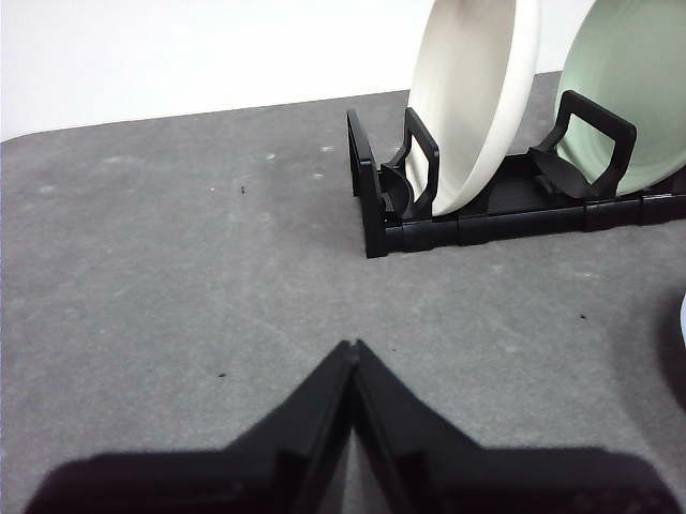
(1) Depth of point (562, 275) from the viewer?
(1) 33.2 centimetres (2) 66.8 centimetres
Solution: 1
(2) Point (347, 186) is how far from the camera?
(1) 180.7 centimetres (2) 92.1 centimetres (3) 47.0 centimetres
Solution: 3
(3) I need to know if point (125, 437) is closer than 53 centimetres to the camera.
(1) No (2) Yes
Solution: 2
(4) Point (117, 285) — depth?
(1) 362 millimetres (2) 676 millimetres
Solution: 1
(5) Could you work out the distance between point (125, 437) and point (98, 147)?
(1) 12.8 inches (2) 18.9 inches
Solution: 2
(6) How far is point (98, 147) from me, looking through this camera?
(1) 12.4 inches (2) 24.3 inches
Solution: 2
